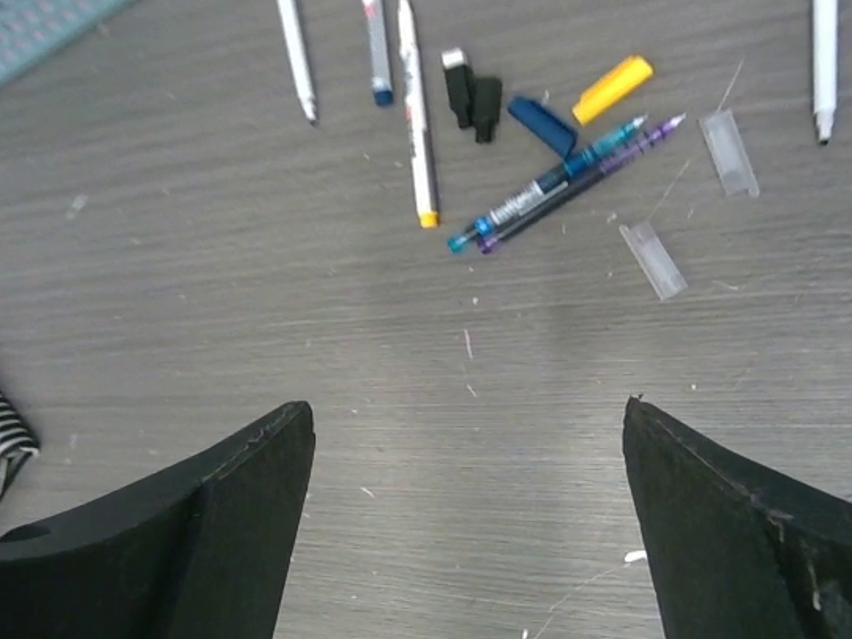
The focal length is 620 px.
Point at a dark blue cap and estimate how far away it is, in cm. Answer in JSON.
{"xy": [540, 122], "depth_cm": 31.8}
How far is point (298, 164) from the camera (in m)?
0.378
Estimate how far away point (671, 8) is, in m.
0.303
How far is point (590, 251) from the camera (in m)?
0.325
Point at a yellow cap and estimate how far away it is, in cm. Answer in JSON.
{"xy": [611, 89], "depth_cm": 30.6}
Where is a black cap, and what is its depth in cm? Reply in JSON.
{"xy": [480, 104], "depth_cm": 32.5}
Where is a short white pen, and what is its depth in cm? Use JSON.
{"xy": [295, 73], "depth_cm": 36.5}
